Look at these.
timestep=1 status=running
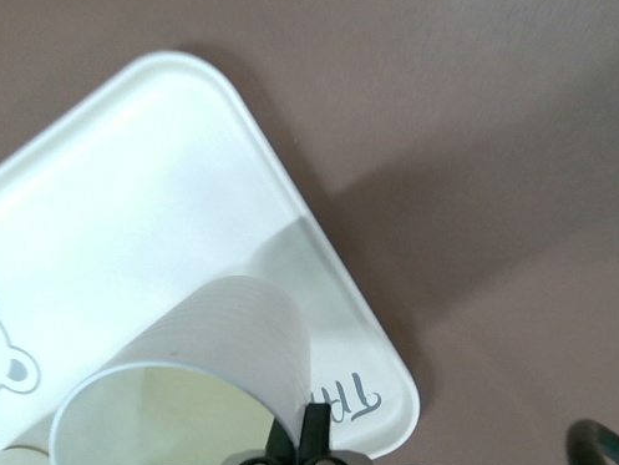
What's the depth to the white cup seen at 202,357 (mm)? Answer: It's roughly 130 mm from the lens.
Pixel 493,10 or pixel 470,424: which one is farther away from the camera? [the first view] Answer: The farther one is pixel 470,424.
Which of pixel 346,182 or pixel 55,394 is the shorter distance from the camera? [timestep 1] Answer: Pixel 346,182 is the nearer one.
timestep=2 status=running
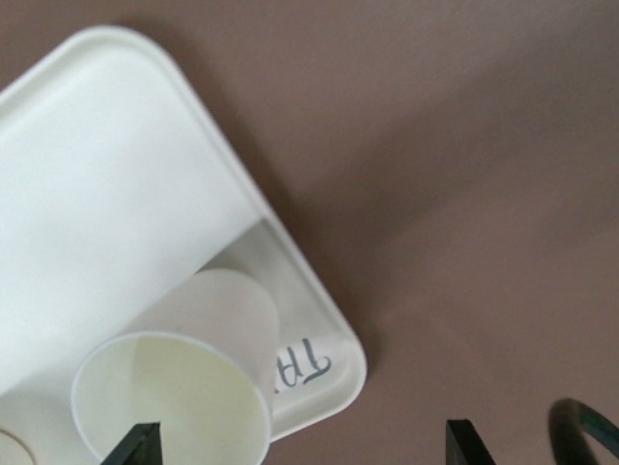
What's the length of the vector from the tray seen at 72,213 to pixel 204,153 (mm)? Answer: They're about 76 mm apart.
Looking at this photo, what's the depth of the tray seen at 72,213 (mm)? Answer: Looks like 247 mm.
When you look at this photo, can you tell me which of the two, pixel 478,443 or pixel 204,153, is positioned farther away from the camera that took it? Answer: That would be pixel 204,153.
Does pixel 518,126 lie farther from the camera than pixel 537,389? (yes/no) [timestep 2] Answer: no
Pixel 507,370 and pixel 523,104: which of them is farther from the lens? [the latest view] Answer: pixel 507,370
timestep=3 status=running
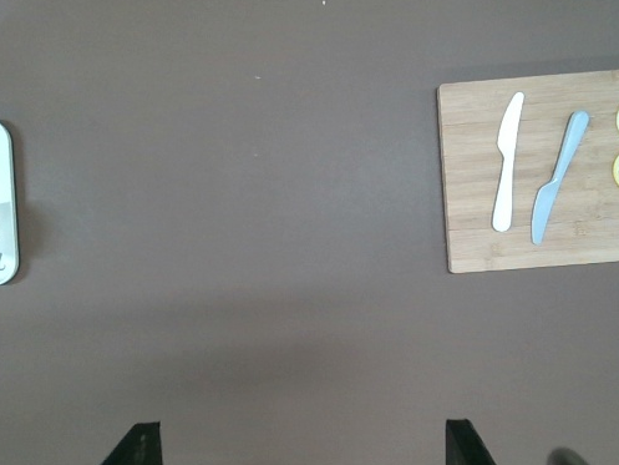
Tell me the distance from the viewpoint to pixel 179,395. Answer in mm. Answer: The depth is 650 mm.
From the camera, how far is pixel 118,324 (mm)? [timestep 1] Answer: Somewhere near 260 mm.
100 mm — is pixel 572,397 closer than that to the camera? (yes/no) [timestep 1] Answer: no
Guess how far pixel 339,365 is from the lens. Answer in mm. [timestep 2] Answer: The camera is 261 mm from pixel 339,365.
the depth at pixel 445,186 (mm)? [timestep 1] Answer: 216 mm or so.
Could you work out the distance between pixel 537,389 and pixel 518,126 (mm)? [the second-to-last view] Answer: My estimate is 147 mm.
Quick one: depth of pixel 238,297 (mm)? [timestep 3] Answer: Approximately 642 mm.
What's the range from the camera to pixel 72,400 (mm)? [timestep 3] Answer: Roughly 661 mm.
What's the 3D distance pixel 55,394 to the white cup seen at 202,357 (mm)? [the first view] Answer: About 201 mm, straight-line.
